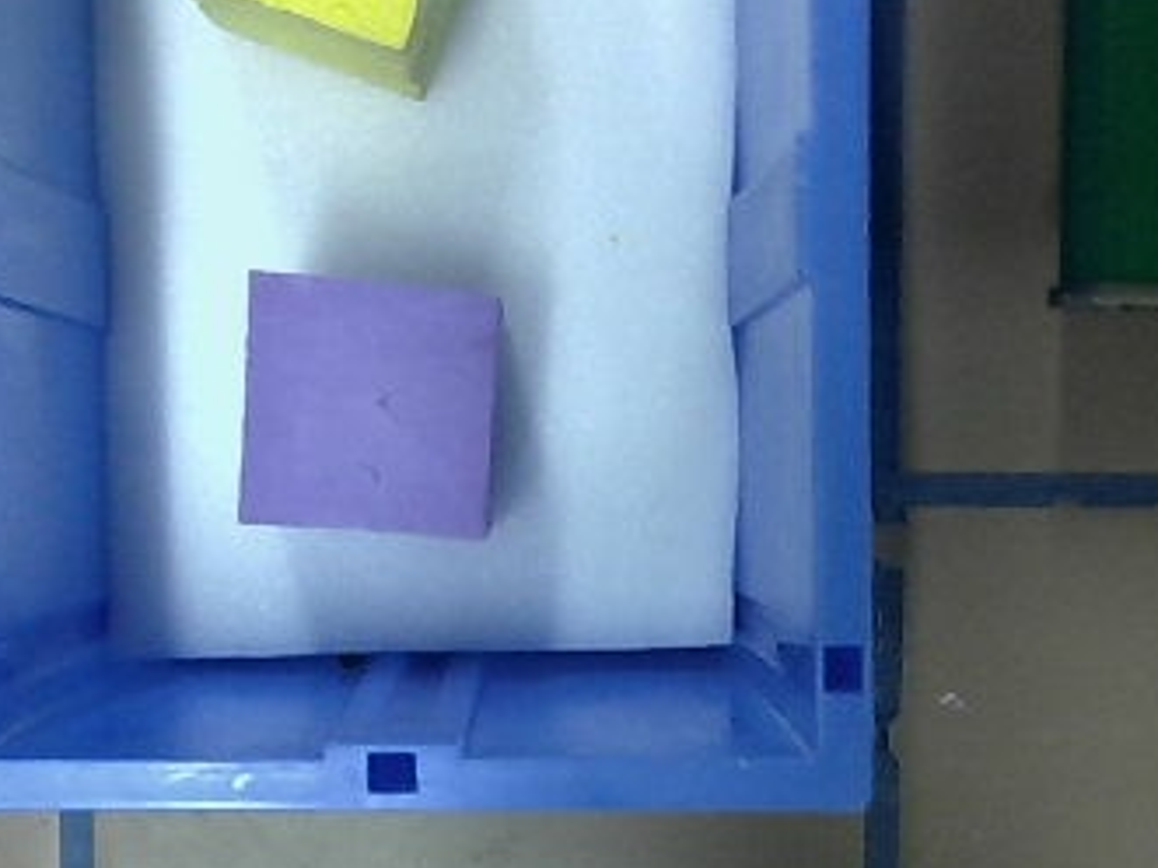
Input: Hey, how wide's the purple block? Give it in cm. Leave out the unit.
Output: 5.7
